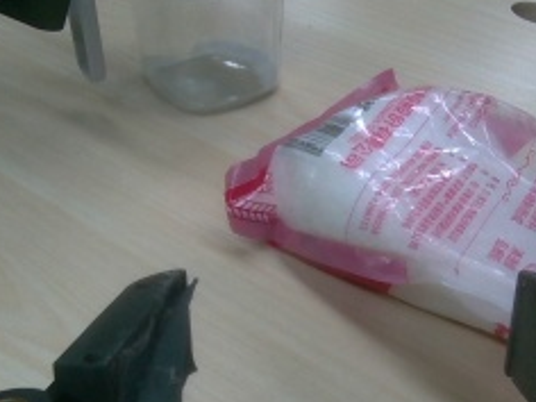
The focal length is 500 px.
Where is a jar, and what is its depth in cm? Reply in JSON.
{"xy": [210, 32], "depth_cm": 23.3}
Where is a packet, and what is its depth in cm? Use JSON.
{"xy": [432, 191], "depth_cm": 18.4}
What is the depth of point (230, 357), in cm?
18.4
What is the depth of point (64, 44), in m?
0.332
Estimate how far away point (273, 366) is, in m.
0.183
